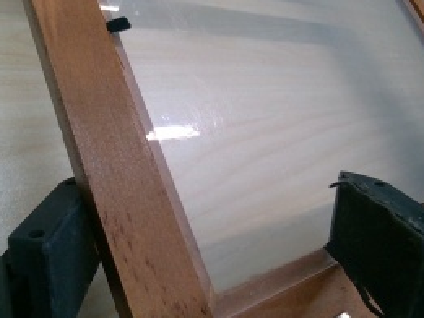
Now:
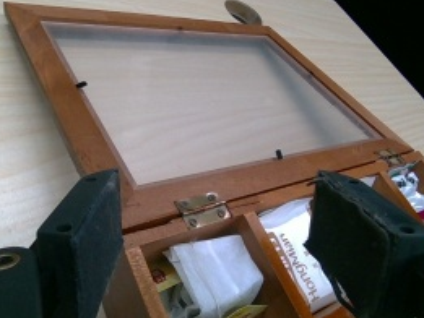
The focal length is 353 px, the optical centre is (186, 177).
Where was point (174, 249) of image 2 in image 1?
out of view
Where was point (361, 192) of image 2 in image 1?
on the gripper
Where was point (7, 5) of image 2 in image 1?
out of view
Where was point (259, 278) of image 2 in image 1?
out of view
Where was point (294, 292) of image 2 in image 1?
out of view
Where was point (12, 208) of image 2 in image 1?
out of view
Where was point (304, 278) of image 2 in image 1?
out of view
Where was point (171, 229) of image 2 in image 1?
out of view
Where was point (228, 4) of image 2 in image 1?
out of view
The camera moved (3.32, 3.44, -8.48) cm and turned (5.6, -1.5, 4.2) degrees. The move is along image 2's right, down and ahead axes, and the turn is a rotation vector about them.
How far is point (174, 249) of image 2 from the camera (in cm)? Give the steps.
In image 1: out of view, so can't triangulate
Depth by eye ≈ 14.8 cm
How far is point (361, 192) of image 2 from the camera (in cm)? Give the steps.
In image 1: it moves with the camera, so can't triangulate
Depth by eye ≈ 8.7 cm
